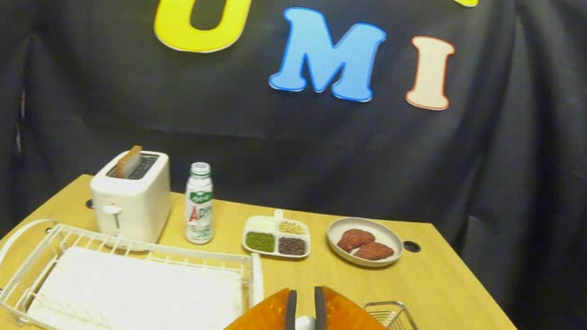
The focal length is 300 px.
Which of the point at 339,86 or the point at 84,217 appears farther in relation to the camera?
the point at 339,86

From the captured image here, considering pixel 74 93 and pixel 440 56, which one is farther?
pixel 440 56

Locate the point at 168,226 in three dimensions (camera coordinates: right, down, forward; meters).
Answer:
(-0.292, 0.161, 0.637)

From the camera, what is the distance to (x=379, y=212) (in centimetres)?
103.0

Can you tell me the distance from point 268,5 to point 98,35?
54.6 cm

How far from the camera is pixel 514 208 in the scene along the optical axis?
0.86 metres

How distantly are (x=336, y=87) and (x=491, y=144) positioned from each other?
68.3 cm

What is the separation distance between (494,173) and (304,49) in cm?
87.4

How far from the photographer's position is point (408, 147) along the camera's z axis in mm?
990

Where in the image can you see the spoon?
(304,326)

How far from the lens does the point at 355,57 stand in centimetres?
88.7

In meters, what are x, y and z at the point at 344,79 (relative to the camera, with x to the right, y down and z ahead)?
(0.160, -0.313, 0.903)

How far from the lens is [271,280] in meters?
0.54

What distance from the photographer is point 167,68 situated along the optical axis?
786 millimetres

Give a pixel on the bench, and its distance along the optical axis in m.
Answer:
(458, 308), 0.478 m

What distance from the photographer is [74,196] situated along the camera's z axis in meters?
0.67

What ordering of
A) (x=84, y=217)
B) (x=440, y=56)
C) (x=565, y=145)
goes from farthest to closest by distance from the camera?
1. (x=440, y=56)
2. (x=565, y=145)
3. (x=84, y=217)

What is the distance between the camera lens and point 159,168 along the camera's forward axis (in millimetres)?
588

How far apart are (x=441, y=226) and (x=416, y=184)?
26.5cm
